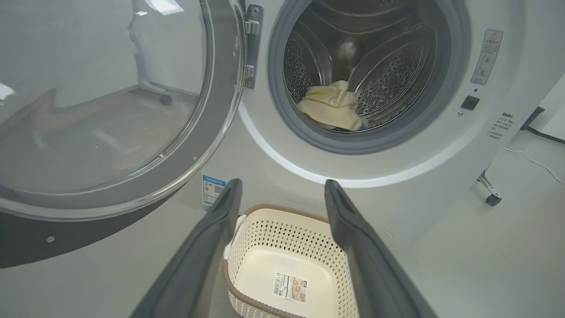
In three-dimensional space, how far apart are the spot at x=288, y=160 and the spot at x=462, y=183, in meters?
0.363
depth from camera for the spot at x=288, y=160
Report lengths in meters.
0.509
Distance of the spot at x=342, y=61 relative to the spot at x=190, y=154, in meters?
0.628
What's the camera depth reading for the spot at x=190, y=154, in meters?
0.299
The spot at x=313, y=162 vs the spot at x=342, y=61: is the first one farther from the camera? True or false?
False.
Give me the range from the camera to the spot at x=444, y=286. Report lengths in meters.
0.598
